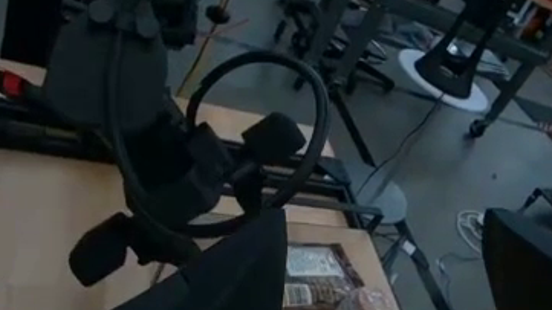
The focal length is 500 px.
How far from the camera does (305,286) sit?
0.440m

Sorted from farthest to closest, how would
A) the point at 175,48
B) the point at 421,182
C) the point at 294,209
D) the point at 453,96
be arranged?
the point at 421,182
the point at 453,96
the point at 294,209
the point at 175,48

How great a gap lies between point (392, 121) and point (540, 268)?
2.894 metres

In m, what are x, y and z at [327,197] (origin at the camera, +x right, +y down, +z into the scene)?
(0.083, 0.067, 0.779)

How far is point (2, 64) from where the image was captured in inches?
29.44

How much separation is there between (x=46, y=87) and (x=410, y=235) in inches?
79.52

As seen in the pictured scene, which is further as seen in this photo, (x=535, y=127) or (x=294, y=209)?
(x=535, y=127)

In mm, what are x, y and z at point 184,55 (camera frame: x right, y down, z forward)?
(-463, -514, 2640)

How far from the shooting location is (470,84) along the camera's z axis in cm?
181.1

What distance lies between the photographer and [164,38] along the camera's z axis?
34.4cm

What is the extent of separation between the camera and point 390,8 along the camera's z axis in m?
2.436

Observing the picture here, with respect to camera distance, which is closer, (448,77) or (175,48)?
(175,48)

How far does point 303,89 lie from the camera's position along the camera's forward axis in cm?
277.0

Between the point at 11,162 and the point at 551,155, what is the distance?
11.960 ft

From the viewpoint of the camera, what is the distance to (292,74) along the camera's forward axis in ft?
9.370

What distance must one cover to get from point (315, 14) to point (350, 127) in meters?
0.671

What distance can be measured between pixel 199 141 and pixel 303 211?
0.420 m

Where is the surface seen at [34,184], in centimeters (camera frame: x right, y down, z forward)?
(-27.5, 3.3, 61.1)

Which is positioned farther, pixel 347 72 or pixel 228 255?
pixel 347 72

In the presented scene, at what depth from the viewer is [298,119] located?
8.264ft

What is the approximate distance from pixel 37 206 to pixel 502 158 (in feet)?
10.069

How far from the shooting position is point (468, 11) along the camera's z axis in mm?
1694

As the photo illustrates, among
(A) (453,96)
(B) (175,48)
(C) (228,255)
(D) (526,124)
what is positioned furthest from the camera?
(D) (526,124)
